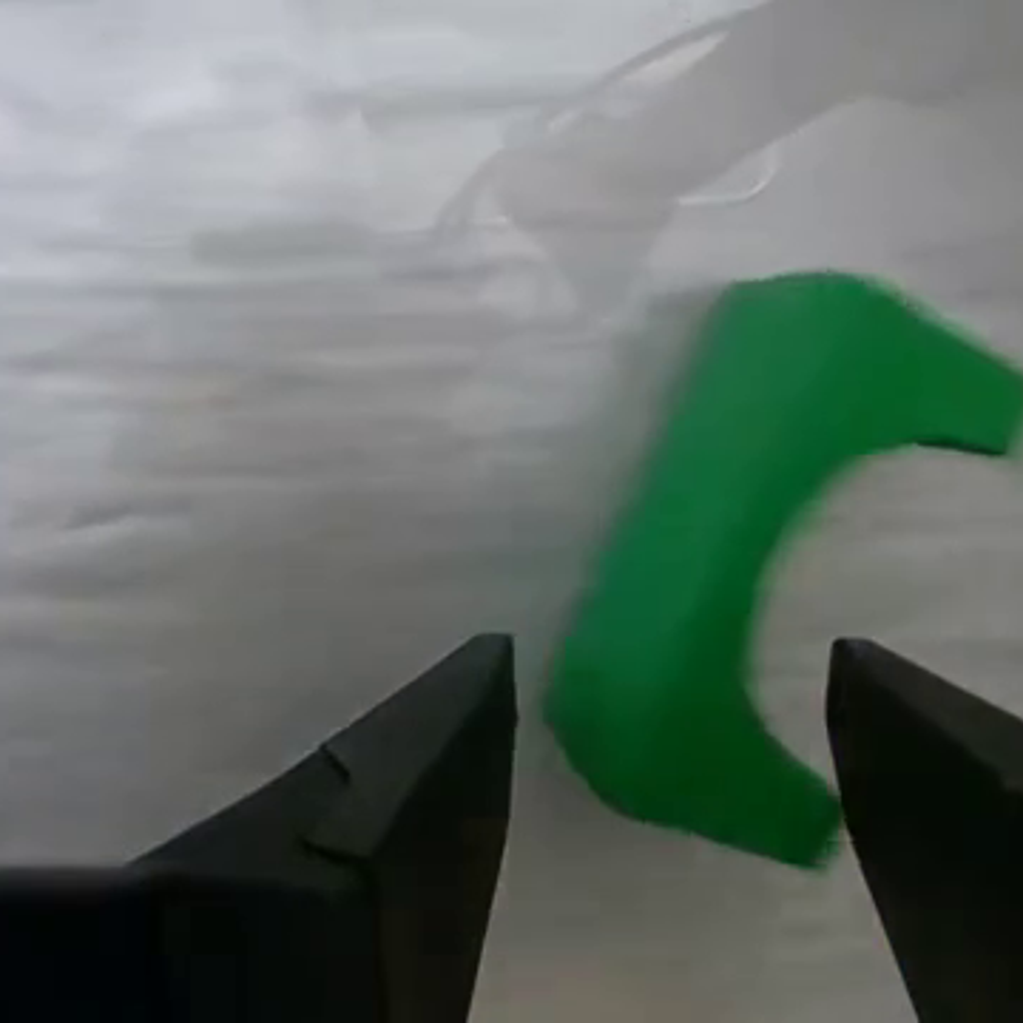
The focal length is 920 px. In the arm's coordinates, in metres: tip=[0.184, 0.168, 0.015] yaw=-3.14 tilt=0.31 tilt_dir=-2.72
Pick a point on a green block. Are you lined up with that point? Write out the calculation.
Green block: pixel (748, 558)
Going straight down, the gripper lands at: (686, 670)
Error right in the image ≈ 0.005 m
Error up in the image ≈ 0.014 m
Image right, in the arm's axes = (cos(yaw), sin(yaw)) = (cos(-3.14), sin(-3.14)) = (-1.000, -0.002)
Image up, in the arm's axes = (-sin(yaw), cos(yaw)) = (0.002, -1.000)
Move = error right × image right + error up × image up = 0.005 × (-1.000, -0.002) + 0.014 × (0.002, -1.000) = (-0.005, -0.014) m
New position = tip + move = (0.184, 0.168) + (-0.005, -0.014) = (0.179, 0.154) m
Distance to move = √((-0.005)² + (-0.014)²) = 0.015 m
Lined up (within 0.02 m)? 0.015 < 0.02, so yes
